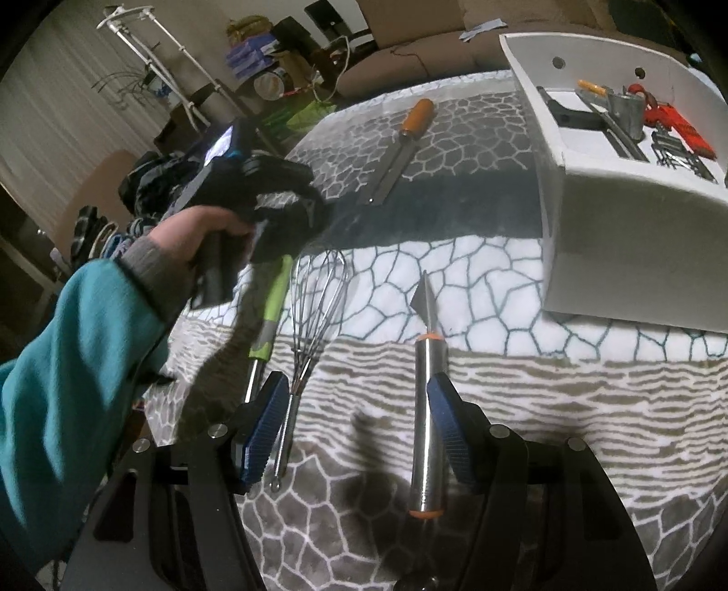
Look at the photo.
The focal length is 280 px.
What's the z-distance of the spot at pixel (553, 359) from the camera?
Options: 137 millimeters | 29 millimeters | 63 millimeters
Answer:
137 millimeters
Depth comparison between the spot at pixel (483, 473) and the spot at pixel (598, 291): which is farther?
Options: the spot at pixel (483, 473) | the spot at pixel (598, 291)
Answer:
the spot at pixel (598, 291)
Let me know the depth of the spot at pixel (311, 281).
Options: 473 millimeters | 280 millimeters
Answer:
280 millimeters
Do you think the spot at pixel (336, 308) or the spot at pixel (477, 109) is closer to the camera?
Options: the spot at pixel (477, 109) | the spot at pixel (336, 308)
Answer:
the spot at pixel (336, 308)
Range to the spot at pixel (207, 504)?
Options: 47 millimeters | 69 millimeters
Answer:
47 millimeters
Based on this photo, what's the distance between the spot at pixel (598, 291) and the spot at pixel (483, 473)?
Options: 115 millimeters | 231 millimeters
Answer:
115 millimeters
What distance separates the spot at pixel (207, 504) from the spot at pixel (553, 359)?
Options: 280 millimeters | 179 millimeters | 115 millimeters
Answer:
179 millimeters
